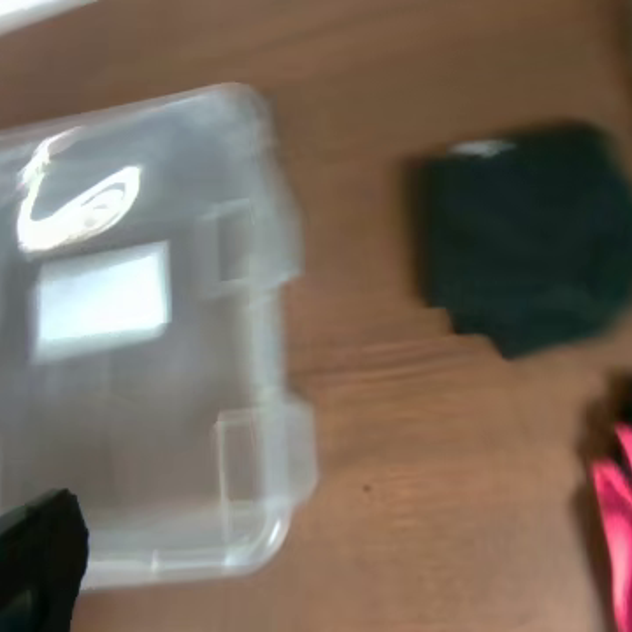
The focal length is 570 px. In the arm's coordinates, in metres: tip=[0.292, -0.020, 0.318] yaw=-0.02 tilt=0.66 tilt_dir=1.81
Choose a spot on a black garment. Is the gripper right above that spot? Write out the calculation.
Black garment: pixel (539, 234)
Spot straight below the gripper: (446, 456)
Gap right in the image ~ 0.069 m
Gap up in the image ~ 0.151 m
Image right, in the arm's axes = (cos(yaw), sin(yaw)) = (cos(-0.02), sin(-0.02)) = (1.000, -0.020)
Image up, in the arm's axes = (-sin(yaw), cos(yaw)) = (0.020, 1.000)
Move = gap right * image right + gap up * image up = 0.069 * (1.000, -0.020) + 0.151 * (0.020, 1.000) = (0.072, 0.150) m
Goal = tip + move = (0.292, -0.020) + (0.072, 0.150) = (0.364, 0.130) m
Distance to move = sqrt(0.072**2 + 0.150**2) = 0.166 m
Lined up (within 0.02 m)? 0.166 >= 0.02, so no
